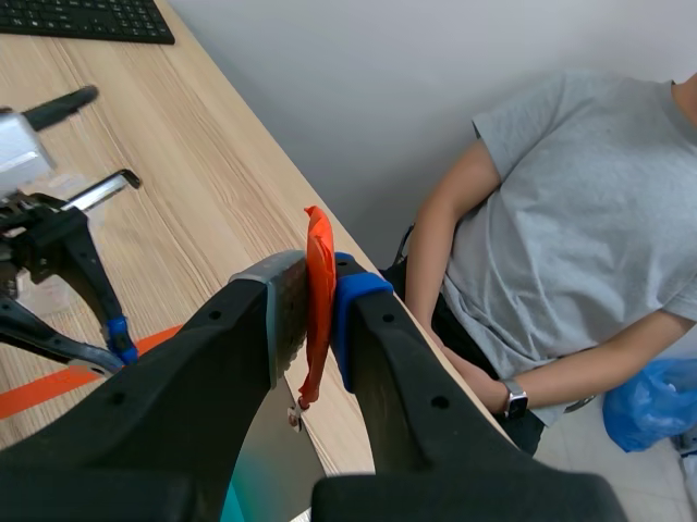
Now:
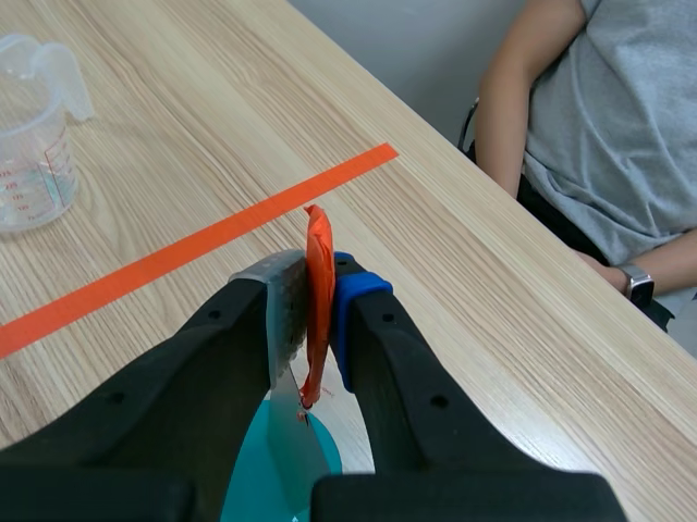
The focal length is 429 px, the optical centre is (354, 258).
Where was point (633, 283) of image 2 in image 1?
[511, 397]
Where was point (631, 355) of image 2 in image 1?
hidden
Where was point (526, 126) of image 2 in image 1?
[448, 255]
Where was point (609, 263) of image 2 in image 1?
[498, 377]
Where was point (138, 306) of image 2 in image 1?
hidden
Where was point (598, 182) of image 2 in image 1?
[495, 310]
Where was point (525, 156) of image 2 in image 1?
[444, 278]
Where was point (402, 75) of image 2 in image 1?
[359, 185]
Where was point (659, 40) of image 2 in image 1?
[545, 213]
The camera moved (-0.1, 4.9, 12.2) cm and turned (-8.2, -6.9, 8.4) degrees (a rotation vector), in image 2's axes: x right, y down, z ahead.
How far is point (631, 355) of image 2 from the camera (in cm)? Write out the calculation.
Match in image 1: hidden, so can't triangulate
Estimated depth ≈ 34.7 cm
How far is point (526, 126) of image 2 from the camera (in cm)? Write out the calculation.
Match in image 1: (448, 255)
Lens distortion: small
Without the rotation = (448, 255) rotated by (8.2, 6.9, -8.4) degrees = (499, 174)
Disparity in y = 174 - 126 = 48 px
Pixels from centre = 174 - 258 = -84 px
Depth = (focal length × move down - pixels from centre × move ahead) / disparity = (429 × 4.9 - (-84) × 12.2) / 48 = (2102.1 - (-1024.8)) / 48 = 3126.9 / 48 = 65.1 cm
